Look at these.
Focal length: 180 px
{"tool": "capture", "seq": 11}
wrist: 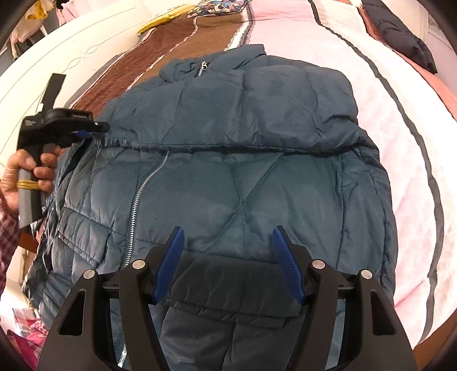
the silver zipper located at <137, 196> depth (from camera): 0.188 m.
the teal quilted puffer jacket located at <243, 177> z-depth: 0.171 m.
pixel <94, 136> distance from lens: 0.253 m.
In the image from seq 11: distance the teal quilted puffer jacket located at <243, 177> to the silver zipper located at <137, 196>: 0.123 m.
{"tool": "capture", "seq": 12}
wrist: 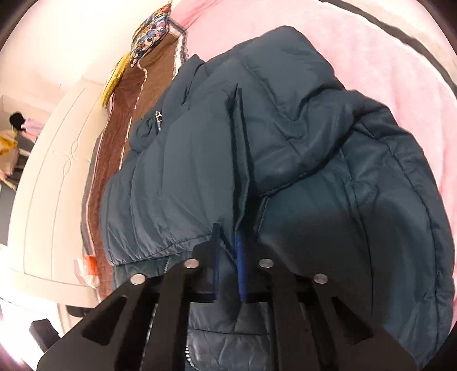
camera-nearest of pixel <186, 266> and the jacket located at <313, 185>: Pixel <186, 266>.
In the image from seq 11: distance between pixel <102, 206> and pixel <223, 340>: 0.212 m.
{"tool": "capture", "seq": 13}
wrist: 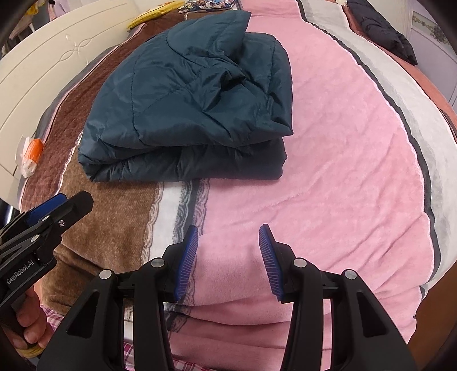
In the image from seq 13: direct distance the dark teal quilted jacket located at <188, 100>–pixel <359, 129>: 0.235 m.
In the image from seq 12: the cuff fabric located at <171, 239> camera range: 0.162 m.
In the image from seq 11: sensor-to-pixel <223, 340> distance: 0.114 m.
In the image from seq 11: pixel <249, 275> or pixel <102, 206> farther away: Pixel <102, 206>.
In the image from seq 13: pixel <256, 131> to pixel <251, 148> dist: 0.032 m.
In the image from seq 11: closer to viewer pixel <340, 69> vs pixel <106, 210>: Pixel <106, 210>.
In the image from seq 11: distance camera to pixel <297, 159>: 0.168 m.
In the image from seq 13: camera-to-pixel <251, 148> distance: 0.159 m.
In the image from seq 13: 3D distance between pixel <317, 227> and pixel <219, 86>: 0.163 m.
